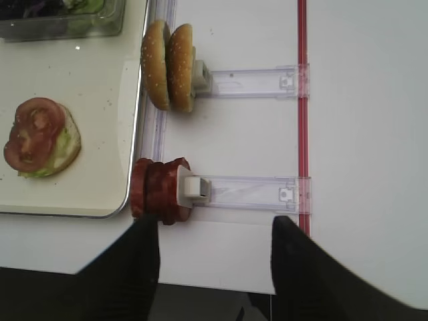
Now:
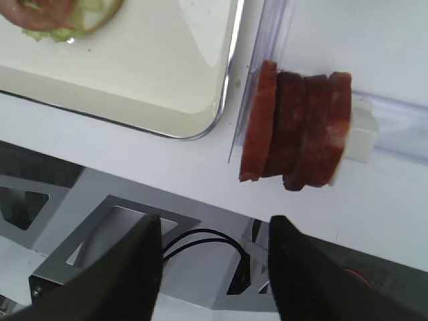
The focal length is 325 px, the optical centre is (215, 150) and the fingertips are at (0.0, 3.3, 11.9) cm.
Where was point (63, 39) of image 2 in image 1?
[41, 175]
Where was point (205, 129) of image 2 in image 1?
[120, 206]
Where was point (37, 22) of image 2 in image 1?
[27, 167]
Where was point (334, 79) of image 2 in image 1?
[174, 161]
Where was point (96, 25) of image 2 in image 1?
[61, 165]
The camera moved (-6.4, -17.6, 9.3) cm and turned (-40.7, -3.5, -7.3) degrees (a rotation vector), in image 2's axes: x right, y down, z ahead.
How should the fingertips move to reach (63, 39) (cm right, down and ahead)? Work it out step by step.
Match in image 1: (41, 175)
Lens distortion: small
Without the rotation = (41, 175) rotated by (40.7, 3.5, 7.3) degrees = (40, -114)
Parallax in y = -114 − 39 = -153 px
Pixels from centre = -114 − 150 = -264 px
Depth = (focal length × move down − pixels from centre × move ahead) ÷ parallax = (325 × (-17.6) − (-264) × 9.3) ÷ (-153) = (-5720 − (-2455.2)) ÷ (-153) = -3264.8 ÷ (-153) = 21.3 cm
Right of the camera = (x − centre x) × depth ÷ focal length = (63 − 215) × 21.3 ÷ 325 = -10.0 cm
Down from the camera = (y − centre y) × depth ÷ focal length = (39 − 150) × 21.3 ÷ 325 = -7.3 cm
From the fingertips = (right, down, depth) − fingertips = (-10.0, -7.3, 21.3) − (0.0, 3.3, 11.9) = (-10.0, -10.6, 9.4) cm
Would the fingertips close on that exact spot? no
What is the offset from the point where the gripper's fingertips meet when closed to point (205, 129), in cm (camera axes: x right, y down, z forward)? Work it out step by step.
Match in image 1: (120, 206)
Lens distortion: small
Without the rotation = (120, 206) rotated by (40.7, 3.5, 7.3) degrees = (138, -57)
Parallax in y = -57 − 129 = -186 px
Pixels from centre = -57 − 150 = -207 px
Depth = (focal length × move down − pixels from centre × move ahead) ÷ parallax = (325 × (-17.6) − (-207) × 9.3) ÷ (-186) = (-5720 − (-1925.1)) ÷ (-186) = -3794.9 ÷ (-186) = 20.4 cm
Right of the camera = (x − centre x) × depth ÷ focal length = (205 − 215) × 20.4 ÷ 325 = -0.6 cm
Down from the camera = (y − centre y) × depth ÷ focal length = (129 − 150) × 20.4 ÷ 325 = -1.3 cm
From the fingertips = (right, down, depth) − fingertips = (-0.6, -1.3, 20.4) − (0.0, 3.3, 11.9) = (-0.6, -4.6, 8.5) cm
Would the fingertips close on that exact spot? no
